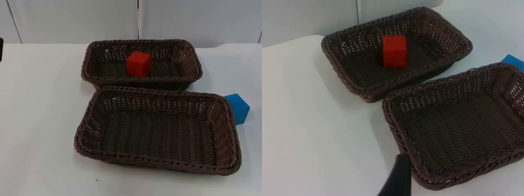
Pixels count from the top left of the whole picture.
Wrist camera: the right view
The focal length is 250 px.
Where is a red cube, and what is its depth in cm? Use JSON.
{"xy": [394, 50], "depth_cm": 52.5}
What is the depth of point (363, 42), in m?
0.584
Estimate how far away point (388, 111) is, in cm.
43.6
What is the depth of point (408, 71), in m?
0.561
